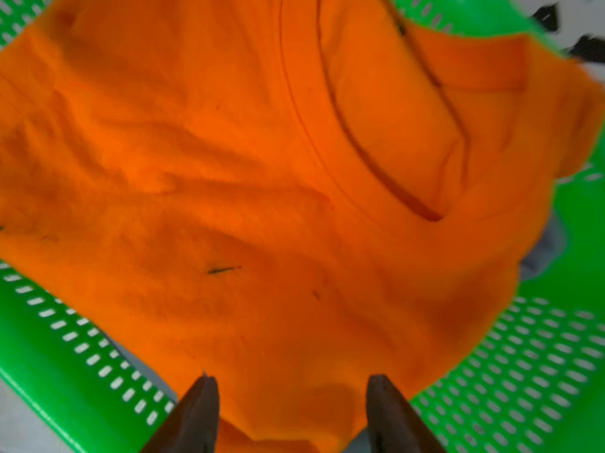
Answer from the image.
How far into the scene is the orange shirt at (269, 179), counting from the camera?

15.4cm.

How far into the scene is the green basket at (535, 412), counting from the camera?

15.1cm.

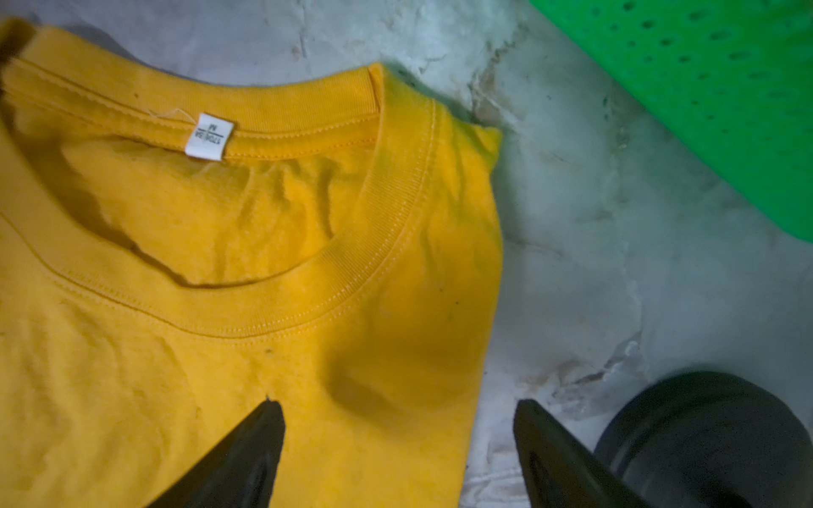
How far into the scene is the mustard yellow t-shirt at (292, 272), counting from the camera?

10.9cm.

How far into the scene is the green basket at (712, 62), counting from the camera?

7.6cm.

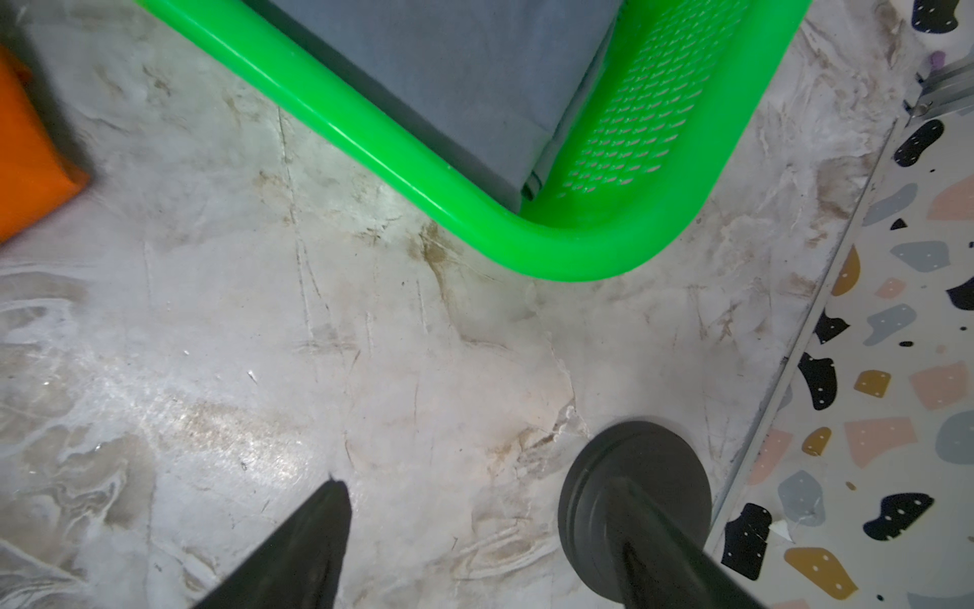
How far into the scene is the green basket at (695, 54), counting from the camera?

16.2cm.

